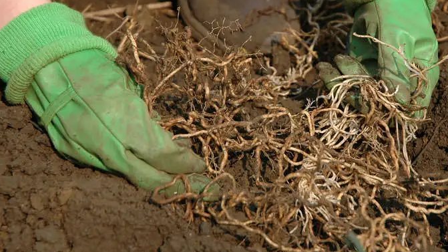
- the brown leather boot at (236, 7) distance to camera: 117.2 centimetres.
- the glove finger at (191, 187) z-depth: 92.0 centimetres.
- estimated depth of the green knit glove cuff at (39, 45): 93.0 centimetres.
